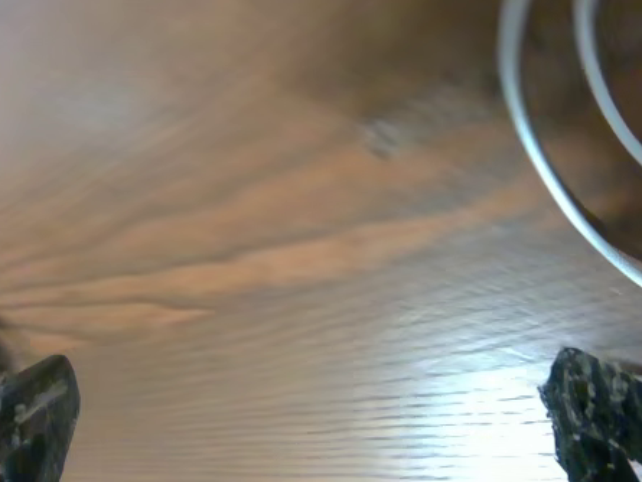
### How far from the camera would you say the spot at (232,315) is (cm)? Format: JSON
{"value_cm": 20}

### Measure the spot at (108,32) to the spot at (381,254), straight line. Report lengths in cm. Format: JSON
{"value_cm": 17}

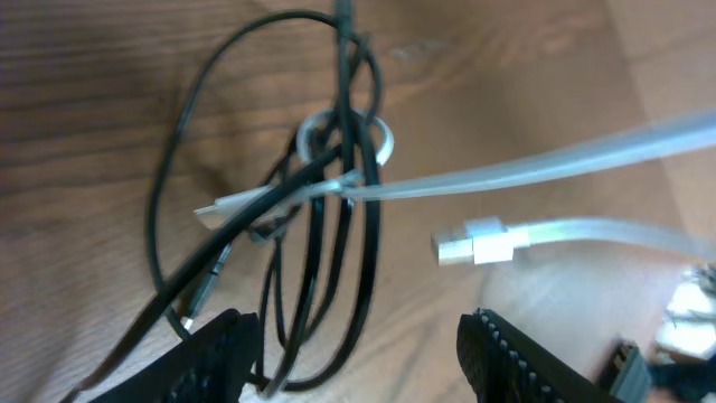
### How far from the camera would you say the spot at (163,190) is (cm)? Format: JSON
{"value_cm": 21}

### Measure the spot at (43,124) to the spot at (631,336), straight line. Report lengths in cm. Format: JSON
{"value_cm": 66}

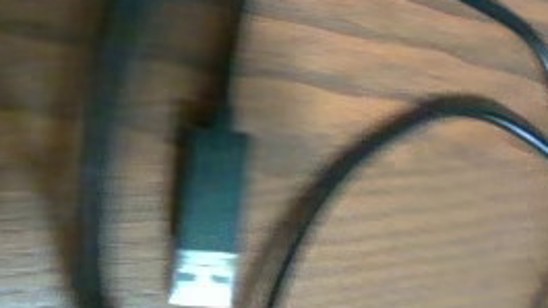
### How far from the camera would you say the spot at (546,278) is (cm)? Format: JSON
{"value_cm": 21}

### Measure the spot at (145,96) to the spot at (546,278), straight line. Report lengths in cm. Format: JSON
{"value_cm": 14}

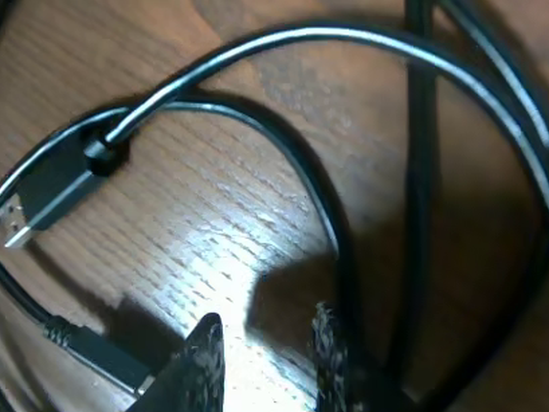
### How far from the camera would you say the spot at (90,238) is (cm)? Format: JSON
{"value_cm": 12}

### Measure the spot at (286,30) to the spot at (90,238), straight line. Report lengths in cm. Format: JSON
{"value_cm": 8}

